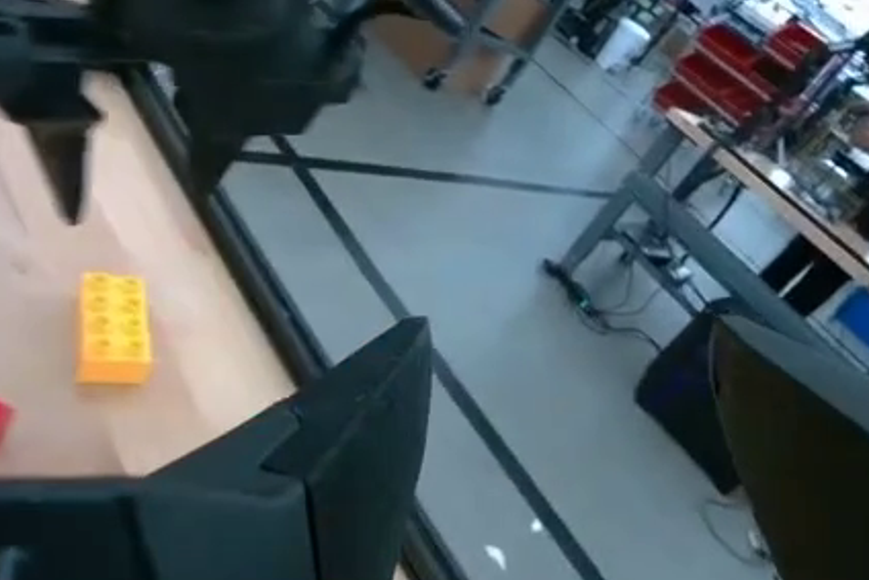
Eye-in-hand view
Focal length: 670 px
Operator: What's the horizontal offset of the small orange-yellow block from the tool tip in this view, in cm? Return JSON. Count right as positive.
Robot: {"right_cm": -22.9}
Operator: Robot self-check: advance 40 cm in gripper direction; still short of the small orange-yellow block? Return JSON.
Robot: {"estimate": false}
